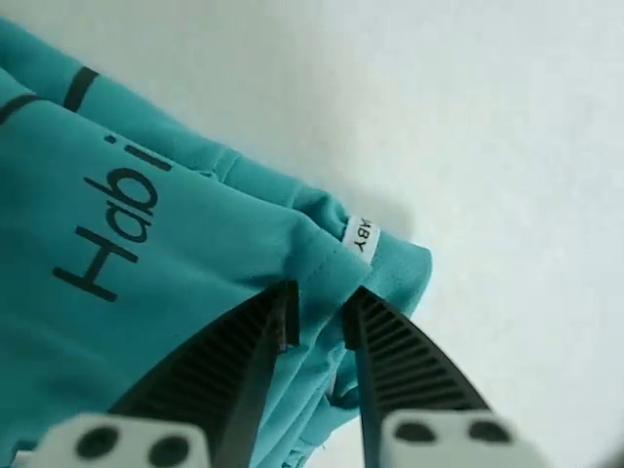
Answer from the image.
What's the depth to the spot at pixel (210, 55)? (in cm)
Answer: 12.6 centimetres
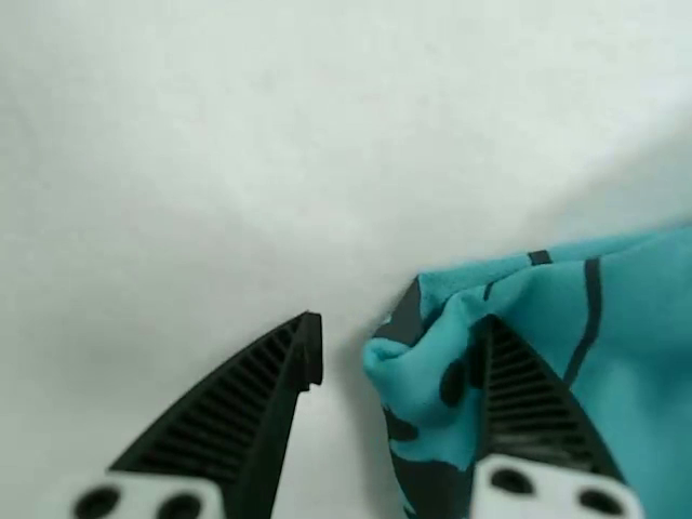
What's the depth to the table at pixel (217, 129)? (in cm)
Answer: 11.5 centimetres
